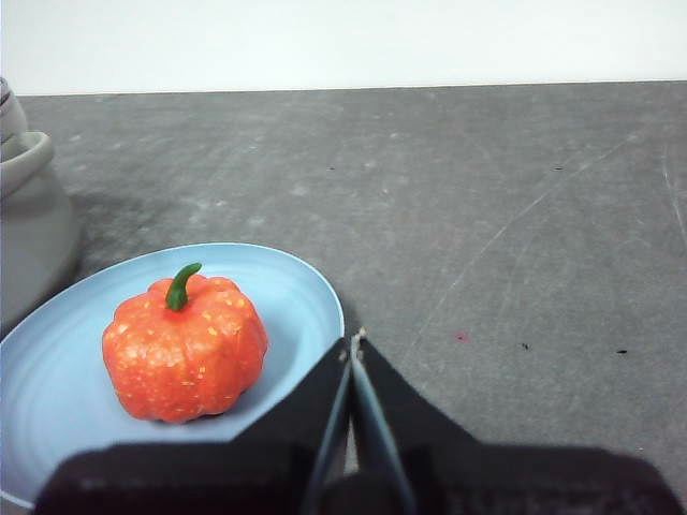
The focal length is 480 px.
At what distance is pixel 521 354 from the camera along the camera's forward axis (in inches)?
10.99

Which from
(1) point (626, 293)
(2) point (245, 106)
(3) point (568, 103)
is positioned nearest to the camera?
(1) point (626, 293)

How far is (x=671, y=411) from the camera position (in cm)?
24.2

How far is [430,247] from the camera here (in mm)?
371

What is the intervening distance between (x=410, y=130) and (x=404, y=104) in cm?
9.6

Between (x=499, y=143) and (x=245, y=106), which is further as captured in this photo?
(x=245, y=106)

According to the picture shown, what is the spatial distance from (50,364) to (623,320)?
34.4 cm

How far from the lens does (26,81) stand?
0.805 m

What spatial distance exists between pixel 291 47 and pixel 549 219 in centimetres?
49.3

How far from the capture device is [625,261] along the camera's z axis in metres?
0.339

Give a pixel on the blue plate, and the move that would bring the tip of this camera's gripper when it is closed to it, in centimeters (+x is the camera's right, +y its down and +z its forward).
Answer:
(64, 365), offset (-17.1, 3.9, 15.6)

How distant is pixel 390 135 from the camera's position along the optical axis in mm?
564

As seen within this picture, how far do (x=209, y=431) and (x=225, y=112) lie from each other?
20.67 inches

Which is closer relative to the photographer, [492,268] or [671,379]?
[671,379]

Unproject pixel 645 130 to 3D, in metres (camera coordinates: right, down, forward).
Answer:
(0.313, -0.134, 0.519)

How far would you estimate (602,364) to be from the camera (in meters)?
0.269

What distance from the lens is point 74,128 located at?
25.93 inches

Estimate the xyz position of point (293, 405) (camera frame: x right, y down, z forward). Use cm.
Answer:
(-1.1, 2.8, 9.0)
